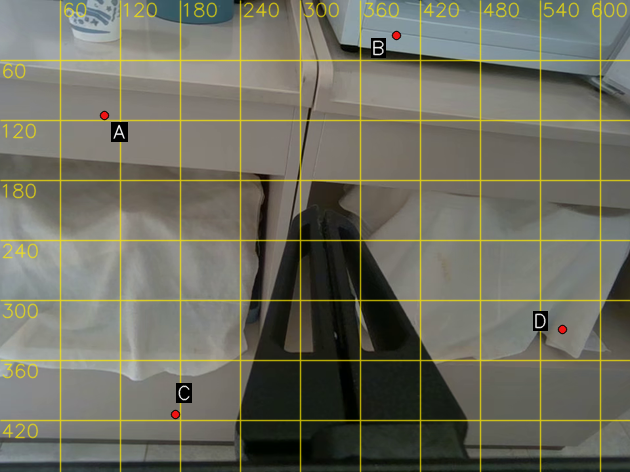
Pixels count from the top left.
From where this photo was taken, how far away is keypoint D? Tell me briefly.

I'd estimate 34.4 in.

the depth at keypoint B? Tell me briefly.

Approximately 20.9 in.

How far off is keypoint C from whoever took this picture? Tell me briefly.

34.5 in from the camera.

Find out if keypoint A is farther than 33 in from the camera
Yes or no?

no

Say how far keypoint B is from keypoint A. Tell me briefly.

approx 13.9 in

